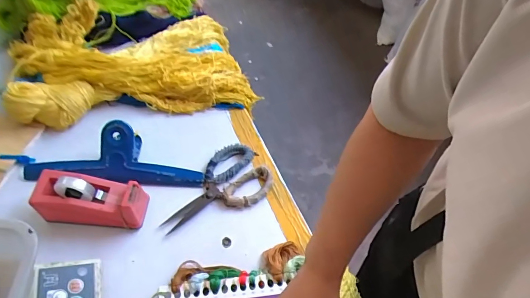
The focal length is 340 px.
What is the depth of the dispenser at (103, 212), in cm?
52.8
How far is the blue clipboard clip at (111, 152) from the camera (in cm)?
58.0
